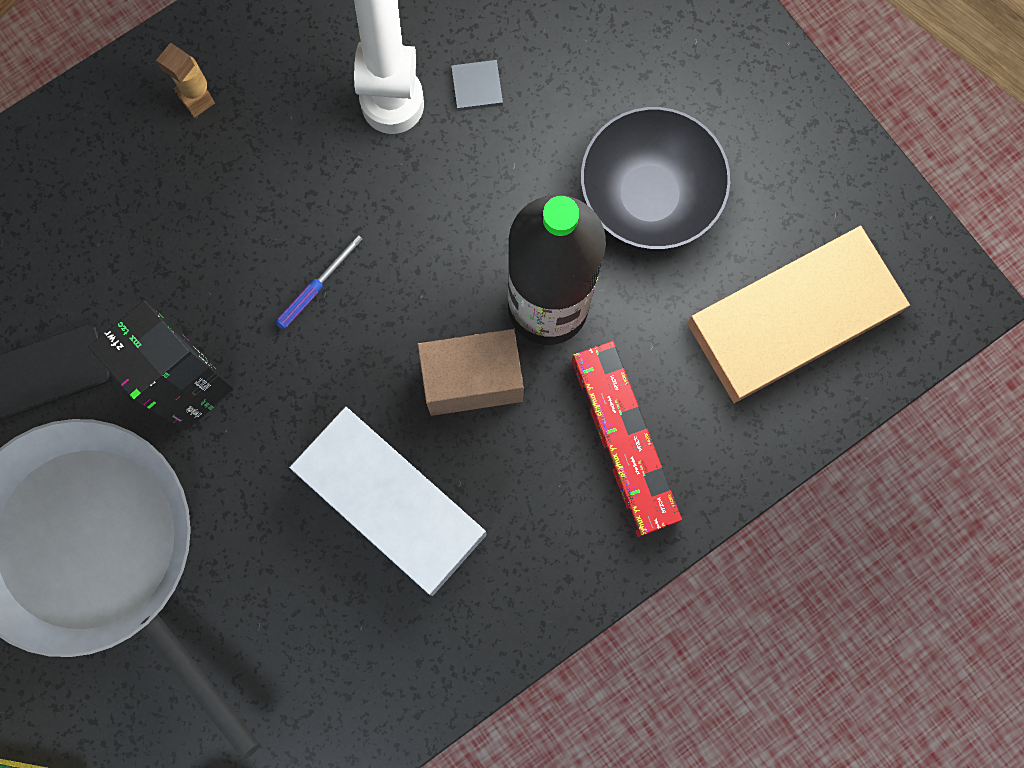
Depth reading at the cube @ (175,62)?
1.29 metres
Depth reading at the point at (36,503)?
1.29 metres
how far away is the box @ (471,372) from the bottle @ (553,267)
0.20 metres
